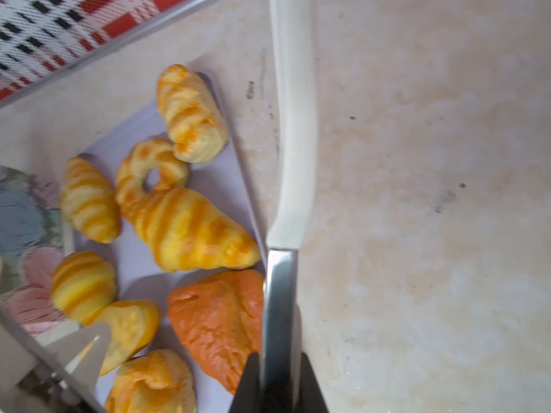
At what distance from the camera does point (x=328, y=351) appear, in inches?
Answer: 9.6 in
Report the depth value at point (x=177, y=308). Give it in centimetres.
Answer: 26.6 cm
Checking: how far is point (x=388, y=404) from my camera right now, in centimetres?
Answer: 21.9 cm
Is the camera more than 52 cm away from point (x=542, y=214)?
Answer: No
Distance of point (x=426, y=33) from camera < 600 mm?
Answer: Yes
